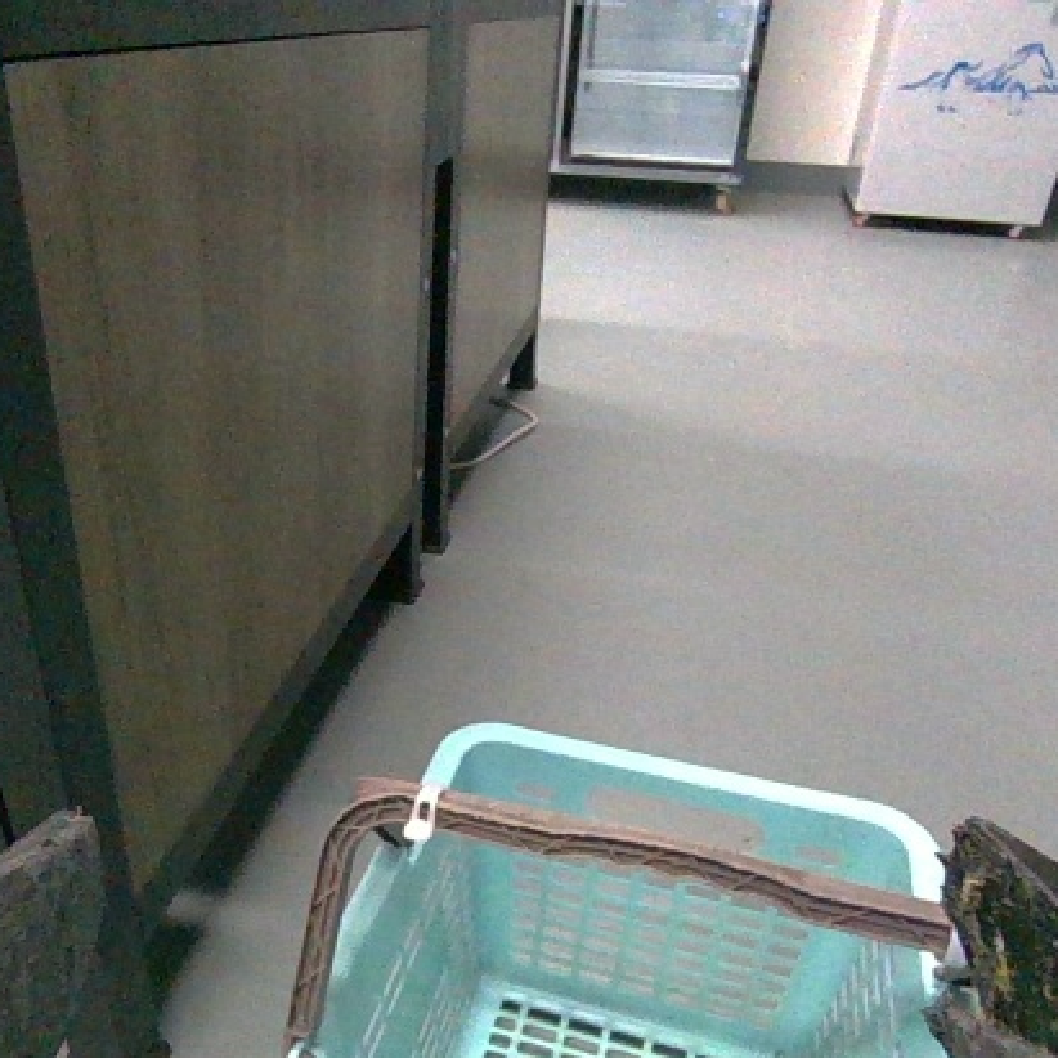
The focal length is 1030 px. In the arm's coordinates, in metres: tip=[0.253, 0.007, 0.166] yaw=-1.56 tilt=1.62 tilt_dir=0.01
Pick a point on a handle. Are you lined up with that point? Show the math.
Handle: at (886, 915)
Where the gripper would land if lowered vertically: below the picture
Gap right in the picture ≈ 0.166 m
Gap up in the picture ≈ 0.199 m
Picture right, in the arm's axes = (cos(yaw), sin(yaw)) = (cos(-1.56), sin(-1.56)) = (0.011, -1.000)
Picture up, in the arm's axes = (-sin(yaw), cos(yaw)) = (1.000, 0.011)
Move = gap right × picture right + gap up × picture up = 0.166 × (0.011, -1.000) + 0.199 × (1.000, 0.011) = (0.201, -0.164) m
Goal = tip + move = (0.253, 0.007) + (0.201, -0.164) = (0.454, -0.157) m
Length of the move = √(0.201² + (-0.164)²) = 0.259 m
Lined up (within 0.02 m)? 0.259 ≥ 0.02, so no
